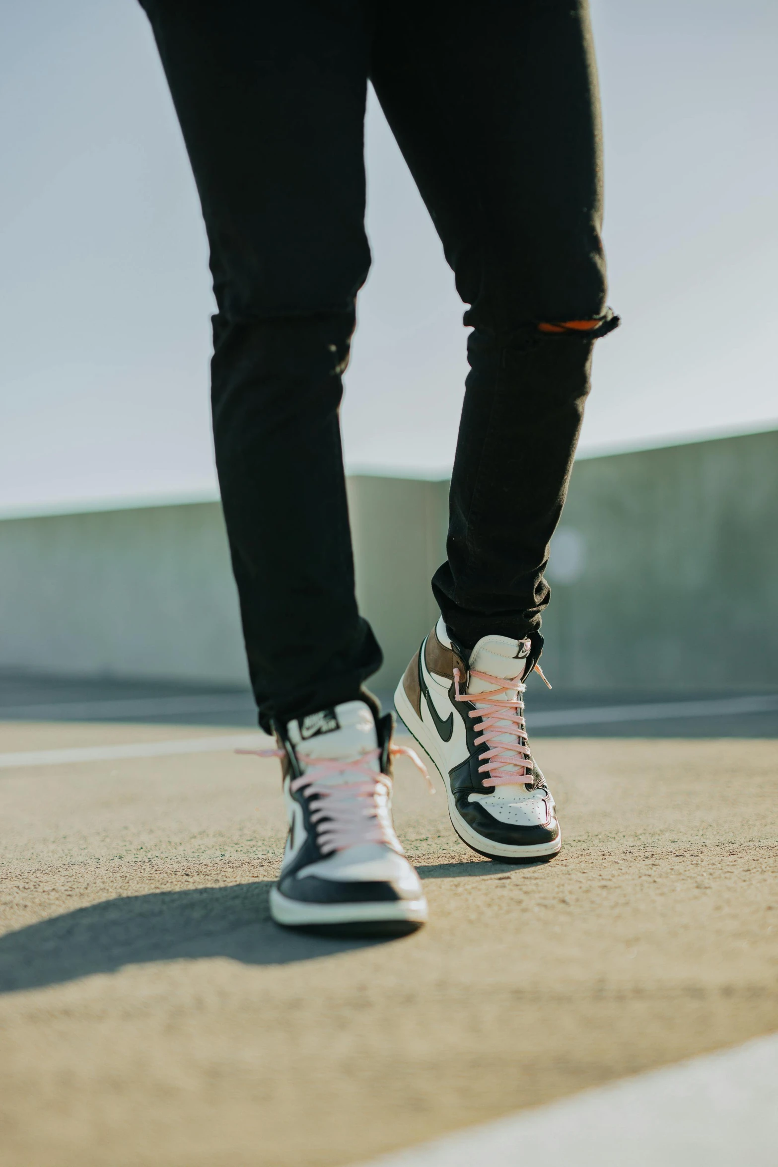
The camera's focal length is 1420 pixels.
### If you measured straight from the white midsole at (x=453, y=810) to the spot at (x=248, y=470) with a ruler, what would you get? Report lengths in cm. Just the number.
32

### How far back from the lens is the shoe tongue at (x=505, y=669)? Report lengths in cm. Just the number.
111

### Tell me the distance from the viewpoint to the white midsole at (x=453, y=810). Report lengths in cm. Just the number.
109

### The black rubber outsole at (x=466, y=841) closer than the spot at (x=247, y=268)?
Nope.

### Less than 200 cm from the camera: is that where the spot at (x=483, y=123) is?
Yep.

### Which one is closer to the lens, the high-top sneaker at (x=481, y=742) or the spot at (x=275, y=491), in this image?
spot at (x=275, y=491)

